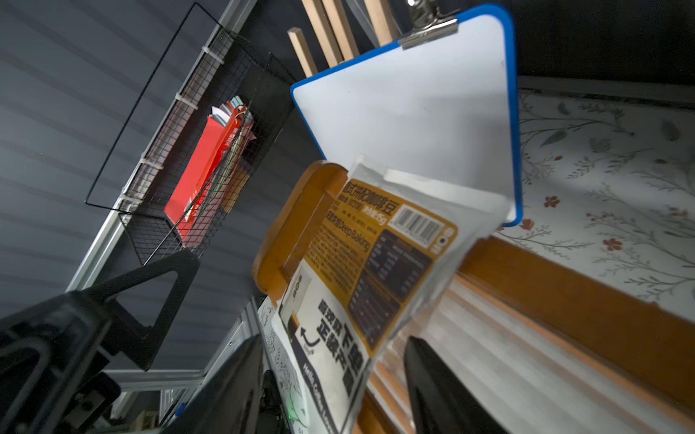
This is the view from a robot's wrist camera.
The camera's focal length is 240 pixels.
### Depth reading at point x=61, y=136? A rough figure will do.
39 cm

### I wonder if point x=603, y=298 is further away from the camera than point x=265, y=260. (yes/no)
no

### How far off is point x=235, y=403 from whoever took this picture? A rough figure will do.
8 cm

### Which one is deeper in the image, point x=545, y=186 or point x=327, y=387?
point x=545, y=186

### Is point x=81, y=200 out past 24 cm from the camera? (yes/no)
yes

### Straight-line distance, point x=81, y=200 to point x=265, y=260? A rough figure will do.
49 cm

